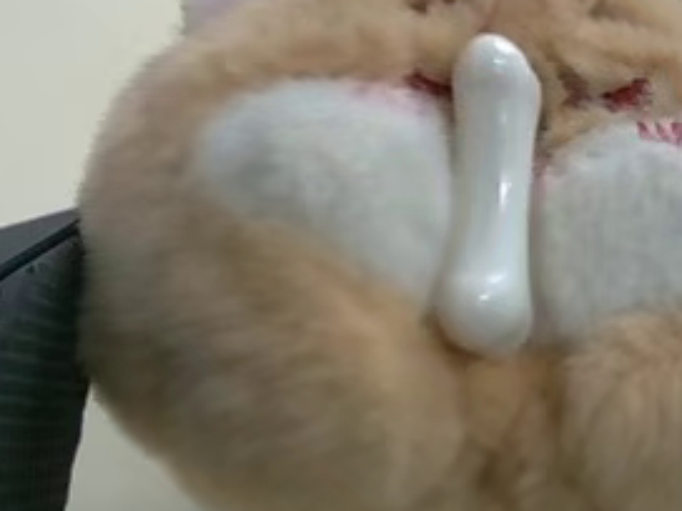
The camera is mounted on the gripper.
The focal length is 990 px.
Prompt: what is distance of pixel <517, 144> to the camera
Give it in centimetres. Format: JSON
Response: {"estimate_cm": 8}

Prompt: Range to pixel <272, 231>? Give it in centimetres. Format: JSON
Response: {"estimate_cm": 8}

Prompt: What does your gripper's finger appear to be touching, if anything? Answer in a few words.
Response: A tan, furry plush item

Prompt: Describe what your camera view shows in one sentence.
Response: A close-up of a tan, furry plush item with two white patches, a glossy white bone-shaped piece between them and some dark red marks, against a pale background with a dark gripper finger at the left edge.

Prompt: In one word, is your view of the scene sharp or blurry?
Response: Blurry

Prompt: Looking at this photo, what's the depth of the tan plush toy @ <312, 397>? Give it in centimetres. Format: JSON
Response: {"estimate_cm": 8}

